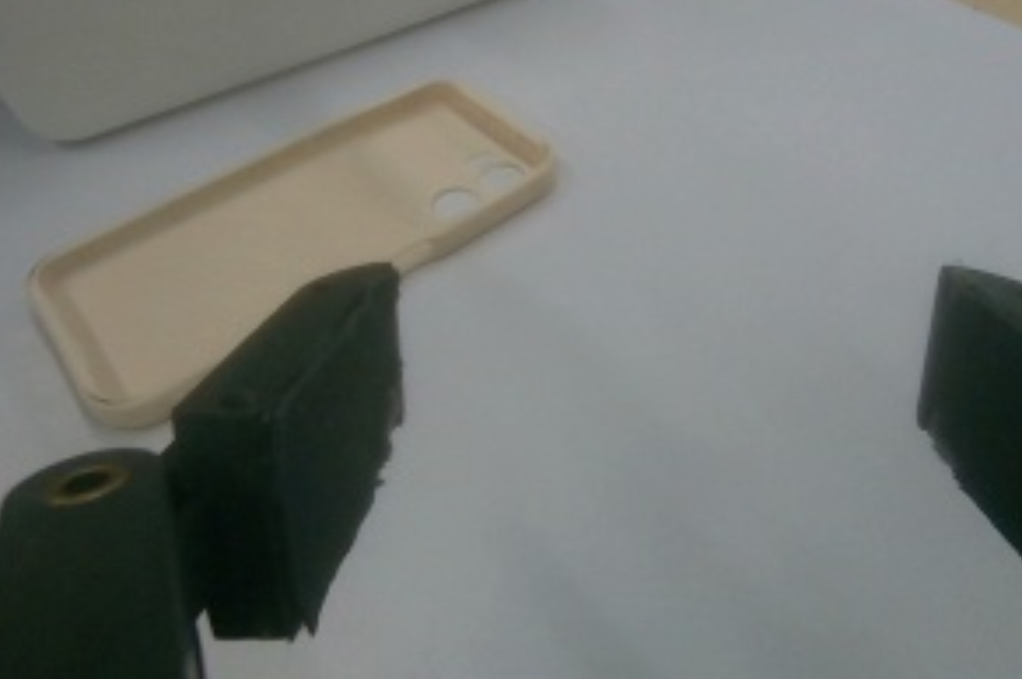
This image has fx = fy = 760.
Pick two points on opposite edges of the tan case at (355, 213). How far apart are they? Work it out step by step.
Physical span ≈ 16.9 cm
Endpoints: (59, 362), (522, 130)
Span in the image = √((522 − 59)² + (362 − 130)²) = 518 px
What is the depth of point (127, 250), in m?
0.261
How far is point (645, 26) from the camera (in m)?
0.365
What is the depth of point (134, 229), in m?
0.262
